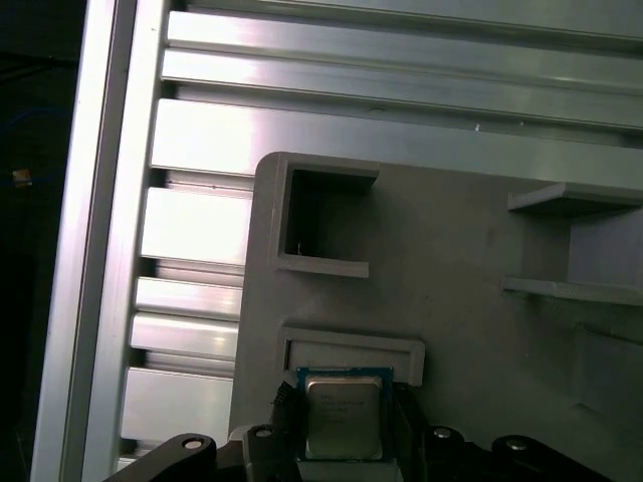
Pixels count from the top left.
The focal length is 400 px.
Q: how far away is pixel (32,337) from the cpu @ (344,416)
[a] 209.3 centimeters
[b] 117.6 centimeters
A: b
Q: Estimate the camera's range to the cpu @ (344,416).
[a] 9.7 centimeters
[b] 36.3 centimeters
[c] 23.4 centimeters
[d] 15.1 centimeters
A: d
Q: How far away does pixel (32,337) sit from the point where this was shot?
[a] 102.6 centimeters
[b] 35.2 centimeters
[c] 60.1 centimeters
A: a
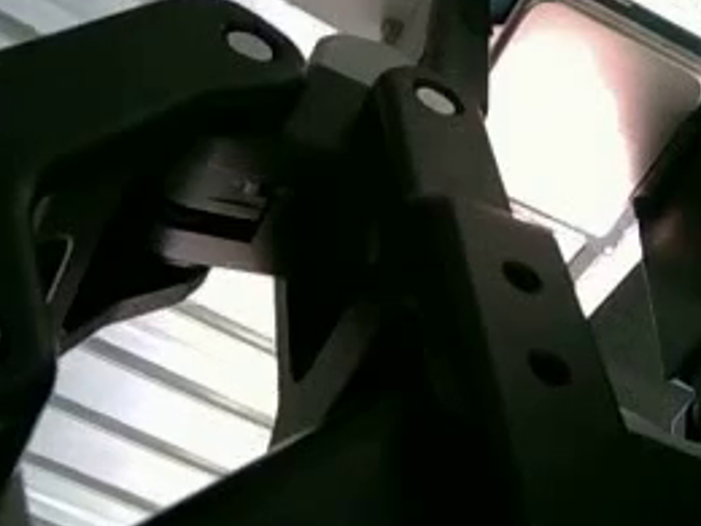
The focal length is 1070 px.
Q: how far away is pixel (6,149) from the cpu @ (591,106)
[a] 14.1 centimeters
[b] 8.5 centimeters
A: b
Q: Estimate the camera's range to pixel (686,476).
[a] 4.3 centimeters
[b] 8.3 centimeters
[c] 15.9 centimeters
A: b
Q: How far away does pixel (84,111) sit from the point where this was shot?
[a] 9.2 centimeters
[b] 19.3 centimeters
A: a
